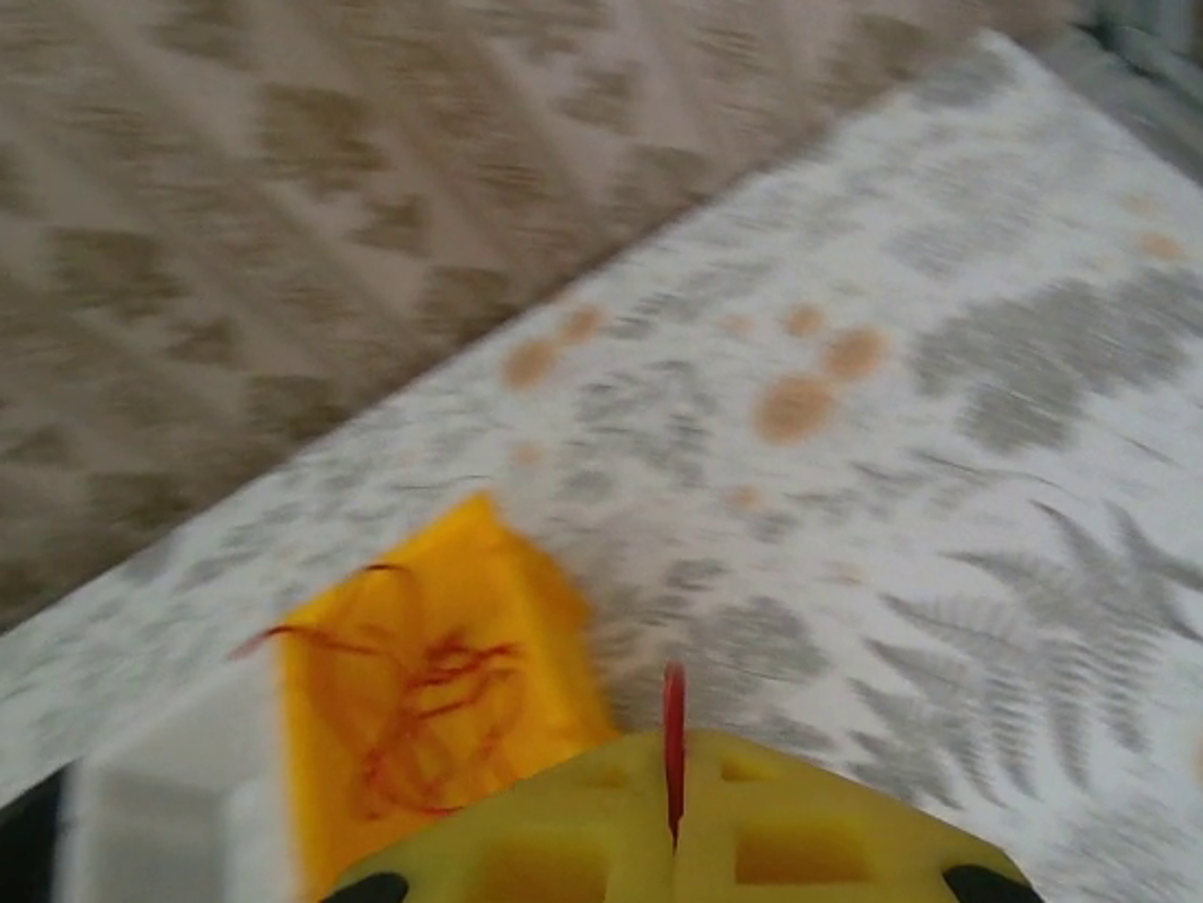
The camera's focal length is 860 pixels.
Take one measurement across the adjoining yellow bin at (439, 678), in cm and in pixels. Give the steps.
Physical span ~ 13.8 cm
Opposite edges: (288, 757), (580, 596)
Span in pixels = sqrt((580 - 288)**2 + (757 - 596)**2) = 333 px
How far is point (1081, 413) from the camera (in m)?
0.360
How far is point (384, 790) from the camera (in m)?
0.368
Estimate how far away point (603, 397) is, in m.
0.483
